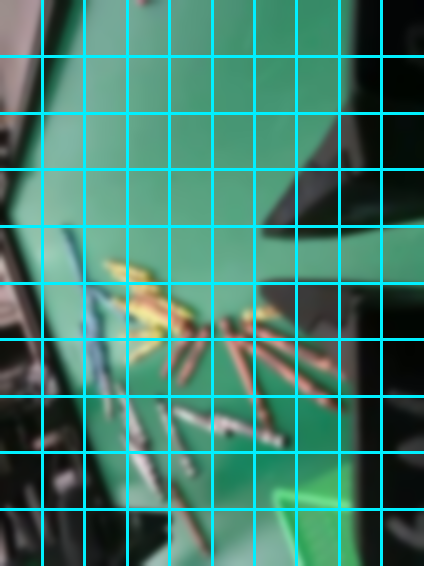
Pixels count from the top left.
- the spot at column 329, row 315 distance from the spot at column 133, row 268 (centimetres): 34
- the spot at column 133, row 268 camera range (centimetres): 40
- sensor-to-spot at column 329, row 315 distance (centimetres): 7
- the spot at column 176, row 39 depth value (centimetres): 29
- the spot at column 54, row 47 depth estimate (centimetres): 43
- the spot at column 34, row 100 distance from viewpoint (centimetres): 50
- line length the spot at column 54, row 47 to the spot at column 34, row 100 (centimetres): 9
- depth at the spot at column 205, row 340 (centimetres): 33
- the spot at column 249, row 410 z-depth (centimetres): 31
